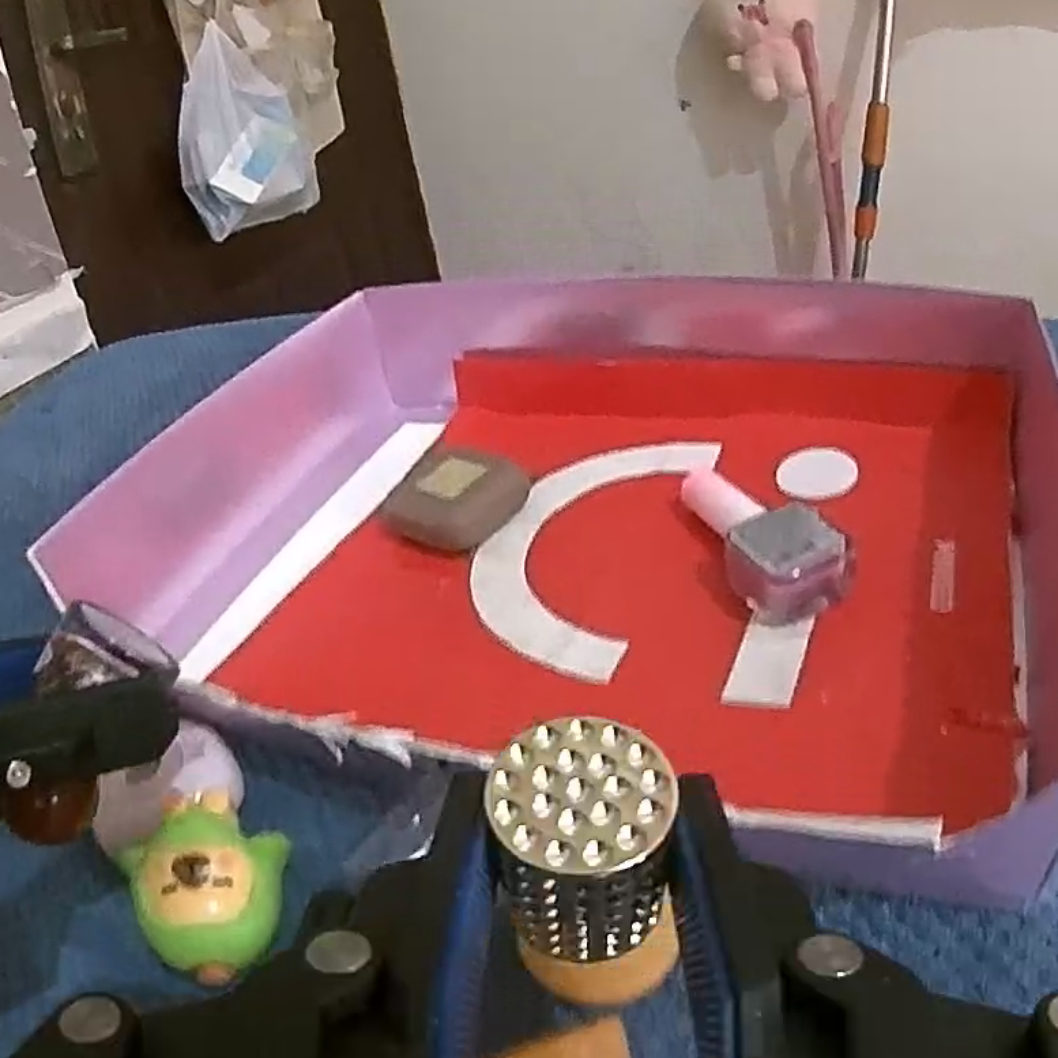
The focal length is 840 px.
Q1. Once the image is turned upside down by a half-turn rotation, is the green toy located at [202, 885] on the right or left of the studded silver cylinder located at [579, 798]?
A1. right

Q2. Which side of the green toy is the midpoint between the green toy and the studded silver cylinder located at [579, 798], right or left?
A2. right

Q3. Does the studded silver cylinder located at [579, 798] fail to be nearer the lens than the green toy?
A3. no

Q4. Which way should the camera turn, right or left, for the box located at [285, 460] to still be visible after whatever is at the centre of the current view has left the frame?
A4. left

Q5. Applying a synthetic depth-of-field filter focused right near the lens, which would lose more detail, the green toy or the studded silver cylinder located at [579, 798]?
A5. the green toy

